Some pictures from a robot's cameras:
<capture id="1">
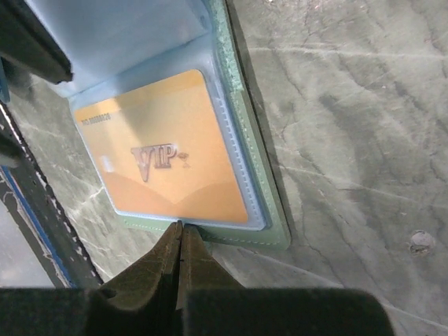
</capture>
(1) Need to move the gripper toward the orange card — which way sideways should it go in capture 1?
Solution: Left.
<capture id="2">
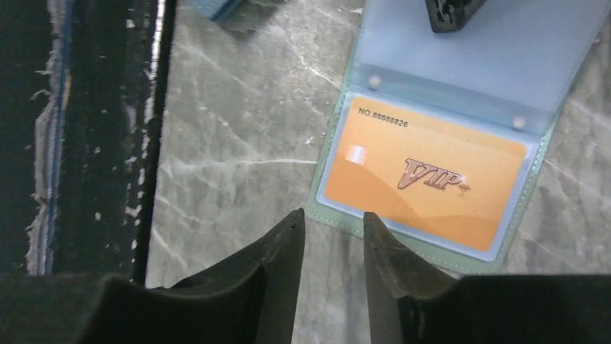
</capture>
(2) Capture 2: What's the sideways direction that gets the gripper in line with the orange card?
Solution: Right.
